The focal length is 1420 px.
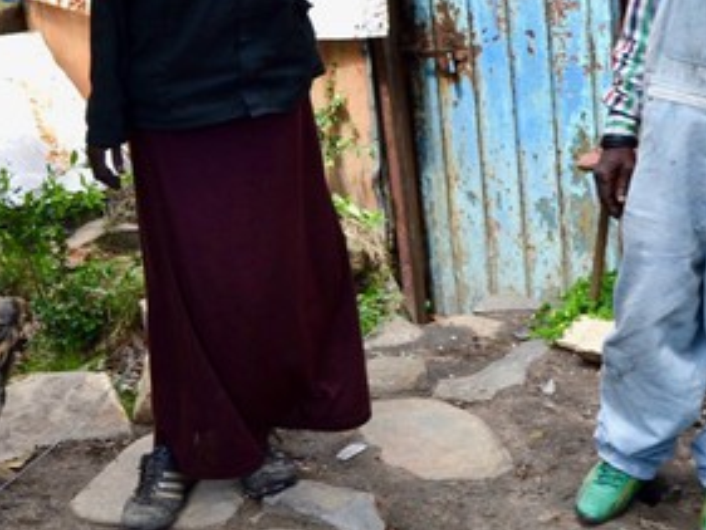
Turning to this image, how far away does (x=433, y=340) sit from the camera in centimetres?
541

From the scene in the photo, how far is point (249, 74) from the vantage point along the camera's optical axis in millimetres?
3464

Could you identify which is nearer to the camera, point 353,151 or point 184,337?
point 184,337

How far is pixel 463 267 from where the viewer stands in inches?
260

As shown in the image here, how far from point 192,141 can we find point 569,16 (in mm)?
2781

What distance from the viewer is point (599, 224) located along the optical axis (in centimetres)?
554

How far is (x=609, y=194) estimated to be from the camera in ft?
12.2

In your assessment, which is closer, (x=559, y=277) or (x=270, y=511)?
(x=270, y=511)

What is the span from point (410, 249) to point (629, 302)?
115 inches

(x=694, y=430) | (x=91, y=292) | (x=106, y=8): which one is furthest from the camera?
(x=91, y=292)

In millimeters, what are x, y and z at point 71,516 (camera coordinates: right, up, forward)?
(-781, -696, 3964)

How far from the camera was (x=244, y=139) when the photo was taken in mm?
3536

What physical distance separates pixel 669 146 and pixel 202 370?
128cm

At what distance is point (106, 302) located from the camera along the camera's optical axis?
5826mm

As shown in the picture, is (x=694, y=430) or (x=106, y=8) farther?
(x=694, y=430)

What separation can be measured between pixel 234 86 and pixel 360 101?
2.84m

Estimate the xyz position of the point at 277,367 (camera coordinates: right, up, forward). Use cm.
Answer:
(-20, -27, 374)

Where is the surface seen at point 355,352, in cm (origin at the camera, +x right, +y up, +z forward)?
(0, -23, 389)

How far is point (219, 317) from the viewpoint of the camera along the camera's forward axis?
3.64 metres

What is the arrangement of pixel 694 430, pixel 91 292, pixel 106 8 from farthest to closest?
pixel 91 292 → pixel 694 430 → pixel 106 8

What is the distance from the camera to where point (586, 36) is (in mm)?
5873

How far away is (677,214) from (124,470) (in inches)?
67.8

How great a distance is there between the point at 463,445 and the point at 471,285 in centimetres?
233
